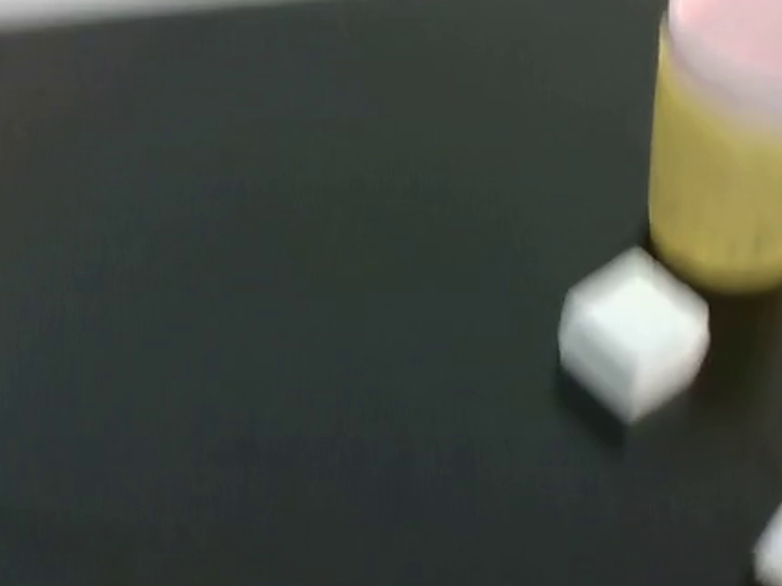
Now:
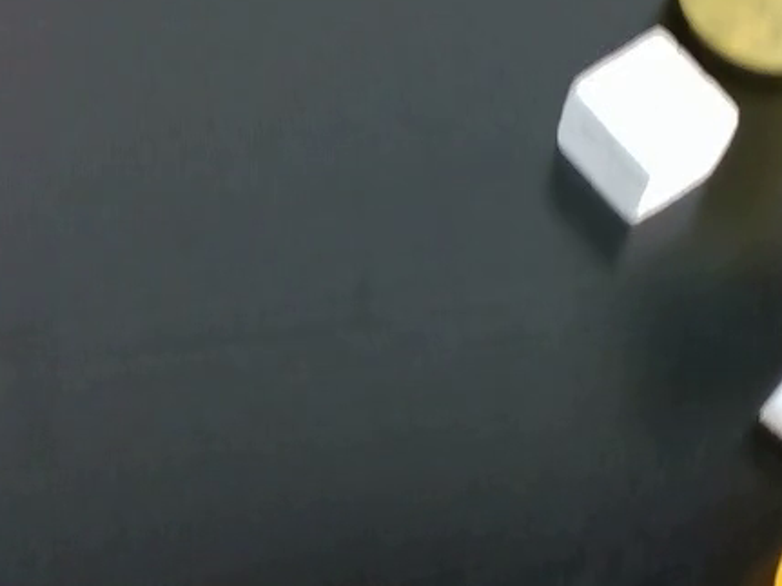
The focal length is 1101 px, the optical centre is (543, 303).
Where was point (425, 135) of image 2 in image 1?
[447, 355]
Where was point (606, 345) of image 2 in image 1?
[614, 524]
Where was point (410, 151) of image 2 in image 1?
[436, 369]
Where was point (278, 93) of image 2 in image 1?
[322, 330]
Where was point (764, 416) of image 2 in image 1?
[757, 577]
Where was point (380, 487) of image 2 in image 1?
out of view
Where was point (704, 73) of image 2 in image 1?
[678, 284]
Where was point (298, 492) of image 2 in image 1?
out of view
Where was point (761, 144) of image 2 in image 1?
[735, 341]
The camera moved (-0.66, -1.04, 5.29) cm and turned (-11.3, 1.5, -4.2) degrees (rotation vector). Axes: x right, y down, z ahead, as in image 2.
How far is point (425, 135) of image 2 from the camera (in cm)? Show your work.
Same point in image 1: (447, 355)
Lens distortion: small
With the camera's turn undone = (447, 355) rotated by (11.3, -1.5, 4.2) degrees = (421, 128)
Disparity in y = 128 − 135 = -7 px, too small to triangulate
Depth ≈ 33.8 cm
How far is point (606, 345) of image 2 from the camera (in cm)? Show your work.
Same point in image 1: (614, 524)
Lens distortion: small
With the camera's turn undone = (614, 524) rotated by (11.3, -1.5, 4.2) degrees = (576, 307)
Disparity in y = 307 − 345 = -38 px
Pixels from centre = 307 − 303 = 4 px
Depth = (focal length × move down − pixels from centre × move ahead) / disparity = (1101 × (-1.04) − 4 × 5.29) / (-38) = (-1145.04 − 21.16) / (-38) = -1166.2 / (-38) = 30.7 cm
